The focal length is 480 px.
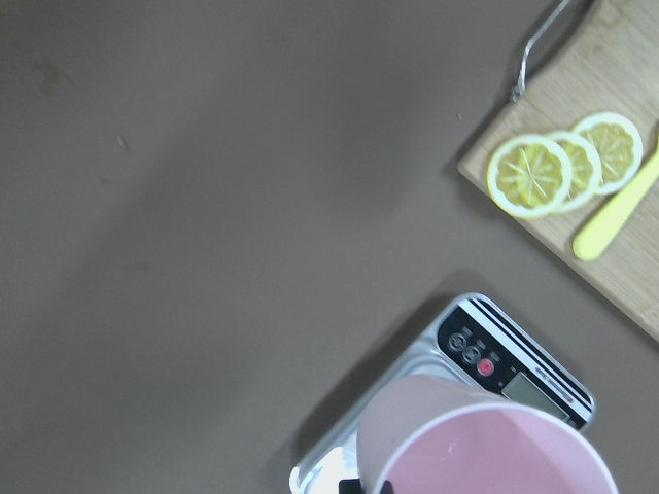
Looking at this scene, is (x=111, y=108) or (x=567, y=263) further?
(x=567, y=263)

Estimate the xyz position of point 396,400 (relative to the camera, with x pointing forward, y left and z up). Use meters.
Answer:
(0.203, -0.028, -0.064)

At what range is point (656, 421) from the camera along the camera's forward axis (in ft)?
1.283

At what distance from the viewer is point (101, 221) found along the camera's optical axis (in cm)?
34.2

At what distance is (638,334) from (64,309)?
44.1 cm

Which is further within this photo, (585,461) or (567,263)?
(567,263)

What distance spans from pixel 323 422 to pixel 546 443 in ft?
0.668

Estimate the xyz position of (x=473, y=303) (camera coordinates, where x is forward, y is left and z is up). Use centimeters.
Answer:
(34.4, -10.3, -3.8)

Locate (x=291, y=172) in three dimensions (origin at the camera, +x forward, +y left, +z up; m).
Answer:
(0.346, 0.027, 0.056)

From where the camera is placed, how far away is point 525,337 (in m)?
0.350

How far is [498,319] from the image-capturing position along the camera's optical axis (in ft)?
1.138

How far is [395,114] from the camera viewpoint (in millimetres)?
346

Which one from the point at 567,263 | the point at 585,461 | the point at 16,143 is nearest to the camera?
the point at 585,461

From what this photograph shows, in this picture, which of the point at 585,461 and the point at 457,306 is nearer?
the point at 585,461

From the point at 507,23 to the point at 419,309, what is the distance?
0.712 ft

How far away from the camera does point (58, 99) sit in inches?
13.00

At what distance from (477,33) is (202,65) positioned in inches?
7.73

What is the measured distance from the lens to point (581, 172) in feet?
1.099

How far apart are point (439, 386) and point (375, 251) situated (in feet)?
0.525

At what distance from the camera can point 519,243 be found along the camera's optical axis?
1.189ft

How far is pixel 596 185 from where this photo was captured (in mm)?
337

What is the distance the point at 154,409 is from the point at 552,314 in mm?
311

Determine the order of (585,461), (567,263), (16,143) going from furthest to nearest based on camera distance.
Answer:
(567,263) > (16,143) > (585,461)
